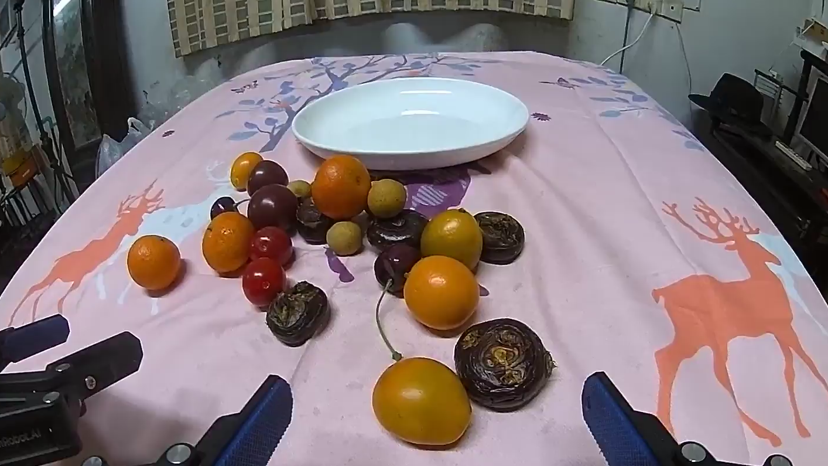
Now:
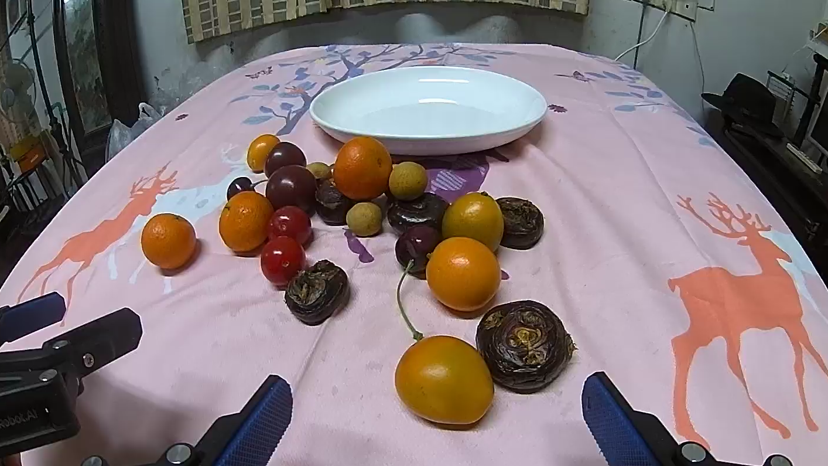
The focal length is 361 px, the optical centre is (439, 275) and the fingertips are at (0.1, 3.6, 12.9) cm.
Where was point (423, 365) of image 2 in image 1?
[399, 387]
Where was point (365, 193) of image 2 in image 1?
[344, 212]
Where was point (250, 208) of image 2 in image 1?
[231, 229]
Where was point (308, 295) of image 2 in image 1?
[288, 317]
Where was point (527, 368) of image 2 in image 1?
[505, 388]
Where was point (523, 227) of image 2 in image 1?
[503, 242]
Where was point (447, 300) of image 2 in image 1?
[425, 319]
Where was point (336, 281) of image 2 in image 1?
[316, 302]
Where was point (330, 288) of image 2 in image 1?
[310, 309]
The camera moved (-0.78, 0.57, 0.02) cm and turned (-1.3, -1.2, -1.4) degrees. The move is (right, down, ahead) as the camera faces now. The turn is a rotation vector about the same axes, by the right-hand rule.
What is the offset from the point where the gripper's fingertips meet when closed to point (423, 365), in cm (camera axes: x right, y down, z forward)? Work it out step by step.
Match in image 1: (399, 387)
Lens distortion: small
Without the rotation = (399, 387) rotated by (1.3, 1.2, 1.4) degrees = (404, 377)
Parallax in x = 404 - 423 = -19 px
Pixels from centre = 404 - 439 = -35 px
Depth = (focal length * move right - pixels from centre * move ahead) / parallax = (361 * (-0.78) - (-35) * 0.02) / (-19) = (-281.58 - (-0.7)) / (-19) = -280.88 / (-19) = 14.8 cm
Right of the camera = (x - centre x) * depth / focal length = (423 - 439) * 14.8 / 361 = -0.7 cm
Down from the camera = (y - centre y) * depth / focal length = (365 - 275) * 14.8 / 361 = 3.7 cm
From the fingertips = (right, down, depth) - fingertips = (-0.7, 3.7, 14.8) - (0.1, 3.6, 12.9) = (-0.8, 0.1, 1.9) cm
Between the fingers? no
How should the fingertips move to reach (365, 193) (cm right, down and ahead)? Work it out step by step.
Match in image 1: (344, 212)
Lens distortion: small
Without the rotation = (344, 212) rotated by (1.3, 1.2, 1.4) degrees = (353, 202)
Parallax in x = 353 - 365 = -12 px
Pixels from centre = 353 - 439 = -86 px
Depth = (focal length * move right - pixels from centre * move ahead) / parallax = (361 * (-0.78) - (-86) * 0.02) / (-12) = (-281.58 - (-1.72)) / (-12) = -279.86 / (-12) = 23.3 cm
Right of the camera ≈ -4.9 cm
Down from the camera ≈ -5.5 cm
From the fingertips = (right, down, depth) - fingertips = (-4.9, -5.5, 23.3) - (0.1, 3.6, 12.9) = (-5.0, -9.1, 10.4) cm
Between the fingers? no
